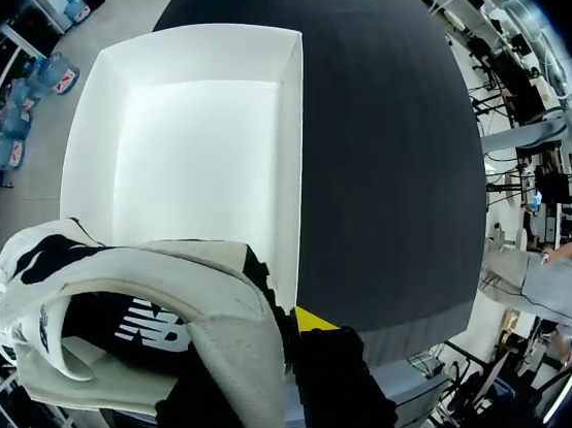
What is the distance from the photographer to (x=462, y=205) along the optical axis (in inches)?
17.72

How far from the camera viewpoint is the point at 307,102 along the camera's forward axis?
36.8 cm

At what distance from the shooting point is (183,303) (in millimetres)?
62

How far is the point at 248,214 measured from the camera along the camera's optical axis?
1.135ft

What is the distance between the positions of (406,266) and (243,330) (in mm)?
446

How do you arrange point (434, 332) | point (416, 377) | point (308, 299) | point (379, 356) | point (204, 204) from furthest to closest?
point (416, 377) > point (434, 332) > point (379, 356) > point (308, 299) > point (204, 204)

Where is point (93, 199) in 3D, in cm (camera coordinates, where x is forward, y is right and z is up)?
(25.0, -30.9, 2.9)

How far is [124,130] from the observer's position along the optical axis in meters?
0.30

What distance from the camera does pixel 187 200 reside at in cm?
32.7

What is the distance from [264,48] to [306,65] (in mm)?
143

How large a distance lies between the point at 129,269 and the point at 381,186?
41.9 centimetres

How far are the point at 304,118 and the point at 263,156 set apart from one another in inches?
4.15

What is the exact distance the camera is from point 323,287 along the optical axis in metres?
0.37

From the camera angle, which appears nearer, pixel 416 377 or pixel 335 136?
pixel 335 136

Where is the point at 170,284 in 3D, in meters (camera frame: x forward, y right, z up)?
(0.065, -0.040, -0.024)

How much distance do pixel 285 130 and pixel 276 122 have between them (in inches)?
2.30

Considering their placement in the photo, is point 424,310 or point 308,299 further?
point 424,310

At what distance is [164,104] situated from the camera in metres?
0.32

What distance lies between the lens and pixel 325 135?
1.227 ft

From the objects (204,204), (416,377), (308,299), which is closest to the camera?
(204,204)

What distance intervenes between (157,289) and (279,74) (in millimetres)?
384

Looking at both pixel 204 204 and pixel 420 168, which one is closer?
pixel 204 204

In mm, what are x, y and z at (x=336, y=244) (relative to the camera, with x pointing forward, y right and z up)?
(377, 89, -54)
